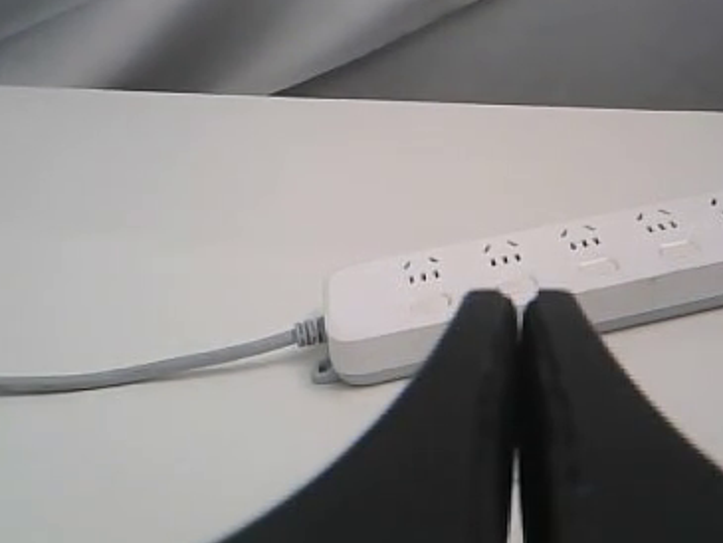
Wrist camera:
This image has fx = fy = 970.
With respect to the gripper, is the power strip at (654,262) located on the left or on the right? Use a full sentence. To grasp the power strip, the jaws have to slide right.
would 50 cm of forward travel leave the gripper short of the power strip no
